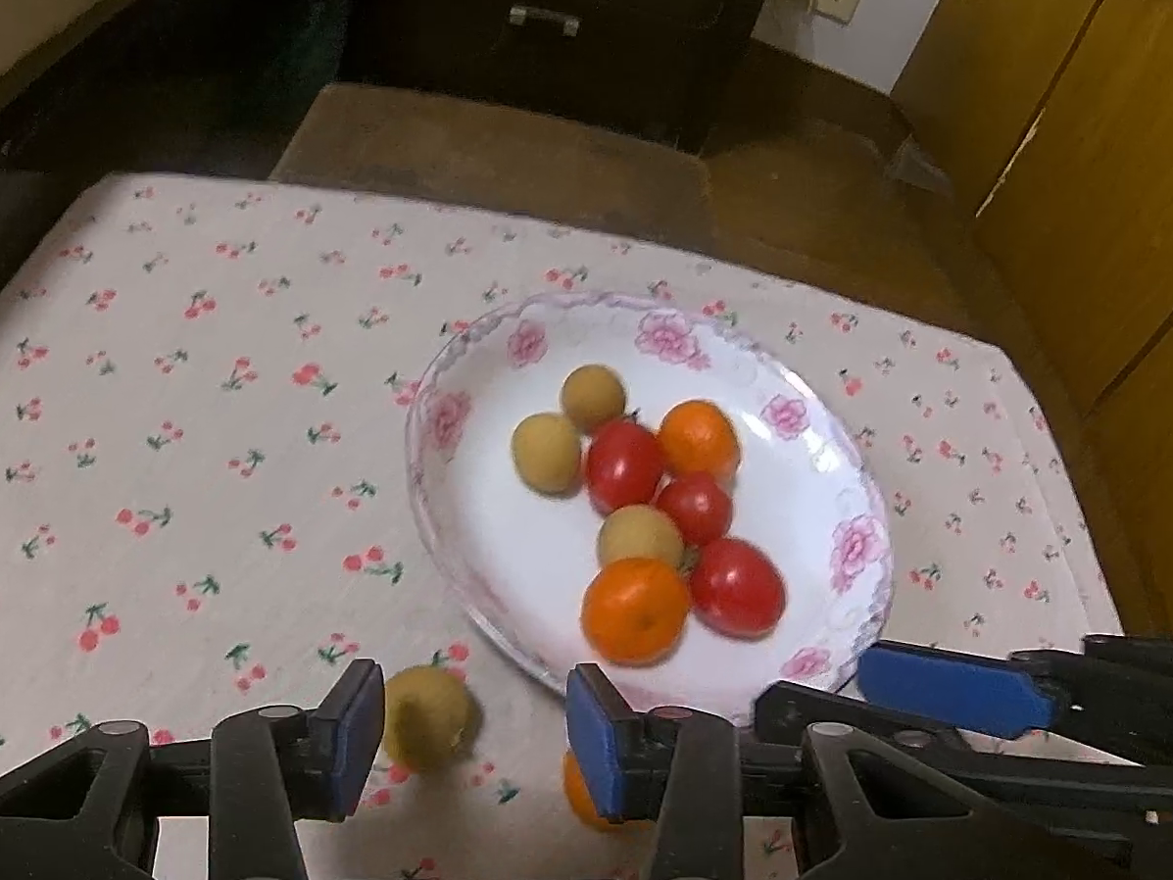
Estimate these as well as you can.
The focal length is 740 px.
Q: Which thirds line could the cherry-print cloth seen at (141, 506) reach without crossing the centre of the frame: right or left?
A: left
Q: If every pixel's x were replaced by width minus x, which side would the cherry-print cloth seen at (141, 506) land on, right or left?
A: right
